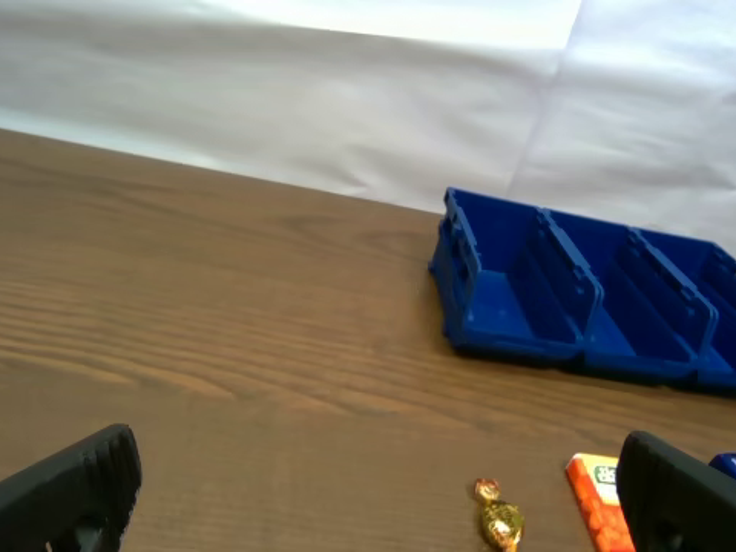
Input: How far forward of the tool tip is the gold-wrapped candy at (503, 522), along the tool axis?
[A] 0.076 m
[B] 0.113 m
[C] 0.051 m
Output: B
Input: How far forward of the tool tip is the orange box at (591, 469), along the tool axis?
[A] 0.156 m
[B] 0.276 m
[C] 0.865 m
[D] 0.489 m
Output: A
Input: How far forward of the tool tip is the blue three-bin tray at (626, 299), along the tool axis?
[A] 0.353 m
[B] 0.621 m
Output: A
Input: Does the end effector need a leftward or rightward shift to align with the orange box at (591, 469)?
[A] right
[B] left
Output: A
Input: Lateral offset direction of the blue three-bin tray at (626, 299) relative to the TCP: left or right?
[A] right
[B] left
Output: A
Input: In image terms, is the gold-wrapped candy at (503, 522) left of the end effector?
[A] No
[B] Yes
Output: A
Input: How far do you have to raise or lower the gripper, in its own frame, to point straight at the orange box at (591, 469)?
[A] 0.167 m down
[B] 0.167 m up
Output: A
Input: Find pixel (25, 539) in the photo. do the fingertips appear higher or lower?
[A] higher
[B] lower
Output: A
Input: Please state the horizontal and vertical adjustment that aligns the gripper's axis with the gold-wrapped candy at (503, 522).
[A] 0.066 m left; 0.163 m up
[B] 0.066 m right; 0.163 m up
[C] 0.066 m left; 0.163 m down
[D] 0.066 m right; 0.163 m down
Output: D
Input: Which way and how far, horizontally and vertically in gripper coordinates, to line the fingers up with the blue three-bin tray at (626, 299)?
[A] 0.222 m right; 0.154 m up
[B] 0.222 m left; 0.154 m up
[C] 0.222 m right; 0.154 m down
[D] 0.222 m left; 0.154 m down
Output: C
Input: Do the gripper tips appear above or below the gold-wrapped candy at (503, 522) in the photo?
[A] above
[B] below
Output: A
